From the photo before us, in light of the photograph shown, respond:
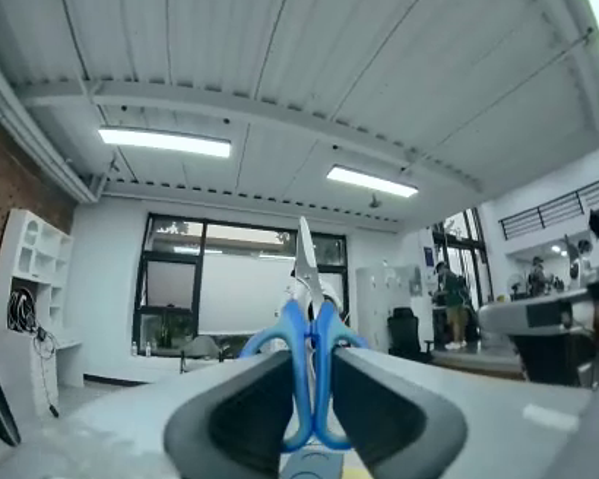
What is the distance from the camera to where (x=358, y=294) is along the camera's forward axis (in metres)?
3.701

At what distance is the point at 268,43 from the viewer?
122.8cm

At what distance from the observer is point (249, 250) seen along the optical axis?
360.6 cm

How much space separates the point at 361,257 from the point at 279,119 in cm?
304.0

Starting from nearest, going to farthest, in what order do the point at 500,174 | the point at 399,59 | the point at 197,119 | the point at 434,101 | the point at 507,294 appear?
the point at 399,59
the point at 434,101
the point at 197,119
the point at 500,174
the point at 507,294

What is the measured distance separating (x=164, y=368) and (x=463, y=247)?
7687 millimetres

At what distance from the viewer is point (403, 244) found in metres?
4.499

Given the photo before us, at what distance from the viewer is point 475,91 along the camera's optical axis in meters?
1.393

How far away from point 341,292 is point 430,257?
2435 mm

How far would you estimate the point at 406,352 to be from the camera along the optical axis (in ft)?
9.543

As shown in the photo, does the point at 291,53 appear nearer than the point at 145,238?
Yes

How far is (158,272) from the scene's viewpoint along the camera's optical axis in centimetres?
302.8

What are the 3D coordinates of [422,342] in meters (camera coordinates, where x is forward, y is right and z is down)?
(3.120, 1.992, 1.675)

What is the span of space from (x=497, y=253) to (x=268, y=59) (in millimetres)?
8691

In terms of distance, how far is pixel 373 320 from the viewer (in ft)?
10.619

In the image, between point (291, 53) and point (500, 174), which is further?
point (500, 174)

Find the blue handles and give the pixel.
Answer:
(308, 348)

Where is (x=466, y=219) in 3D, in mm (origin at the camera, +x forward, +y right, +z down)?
(6170, 5434, -651)
